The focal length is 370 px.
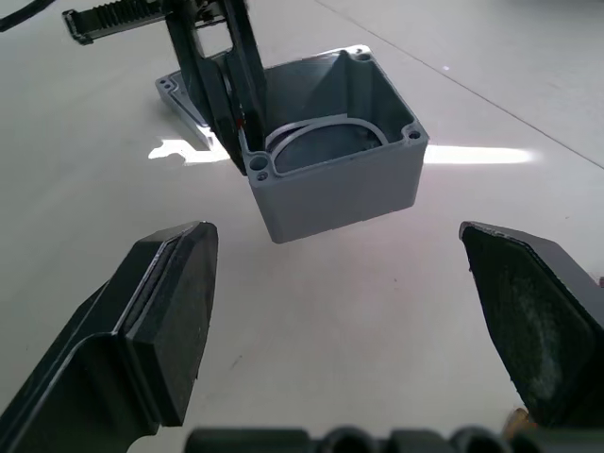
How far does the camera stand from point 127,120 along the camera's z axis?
0.898ft

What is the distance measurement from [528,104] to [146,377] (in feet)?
1.042

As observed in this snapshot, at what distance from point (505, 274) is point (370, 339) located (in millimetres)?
110

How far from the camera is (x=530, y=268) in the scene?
0.071m

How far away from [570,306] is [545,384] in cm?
1.6

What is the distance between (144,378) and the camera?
0.060m

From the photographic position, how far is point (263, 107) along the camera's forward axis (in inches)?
6.07

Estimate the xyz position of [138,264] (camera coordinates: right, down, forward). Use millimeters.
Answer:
(-31, 7, 68)

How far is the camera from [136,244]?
0.074 meters

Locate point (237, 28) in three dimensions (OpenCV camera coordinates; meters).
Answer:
(-0.027, -0.078, 0.146)

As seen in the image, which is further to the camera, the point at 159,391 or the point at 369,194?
the point at 369,194

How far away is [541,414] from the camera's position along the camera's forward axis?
0.221 ft

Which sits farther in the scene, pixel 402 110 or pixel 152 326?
pixel 402 110

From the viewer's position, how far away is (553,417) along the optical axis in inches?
2.53

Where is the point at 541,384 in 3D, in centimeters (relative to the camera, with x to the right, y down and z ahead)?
(4.3, 2.9, 6.7)

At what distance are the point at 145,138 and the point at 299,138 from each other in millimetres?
143

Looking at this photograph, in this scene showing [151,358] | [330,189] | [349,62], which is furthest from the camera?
[349,62]

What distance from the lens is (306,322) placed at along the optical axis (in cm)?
18.5

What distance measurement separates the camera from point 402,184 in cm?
14.0

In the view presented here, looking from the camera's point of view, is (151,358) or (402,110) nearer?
(151,358)

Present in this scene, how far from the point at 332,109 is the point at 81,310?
15.1 centimetres

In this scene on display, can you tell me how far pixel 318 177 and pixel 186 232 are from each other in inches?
2.30

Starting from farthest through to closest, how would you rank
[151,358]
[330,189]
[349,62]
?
[349,62]
[330,189]
[151,358]
